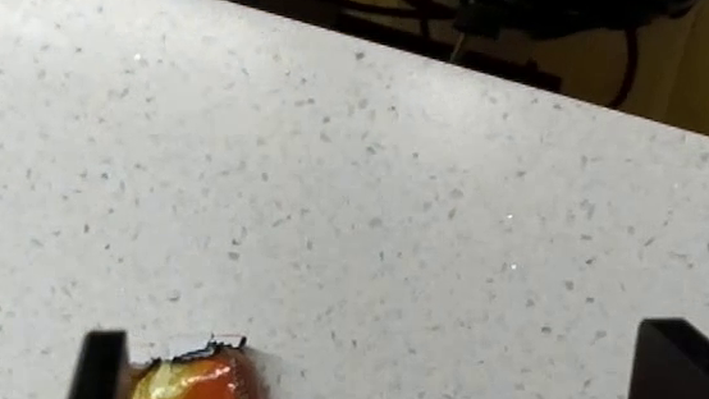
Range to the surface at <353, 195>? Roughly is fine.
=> 31 centimeters.
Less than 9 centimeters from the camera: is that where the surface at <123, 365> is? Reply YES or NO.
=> NO.
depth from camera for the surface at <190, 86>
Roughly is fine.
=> 31 centimeters.
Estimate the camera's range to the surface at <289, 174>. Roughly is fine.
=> 31 centimeters.
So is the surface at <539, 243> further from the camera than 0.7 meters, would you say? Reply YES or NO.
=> NO.
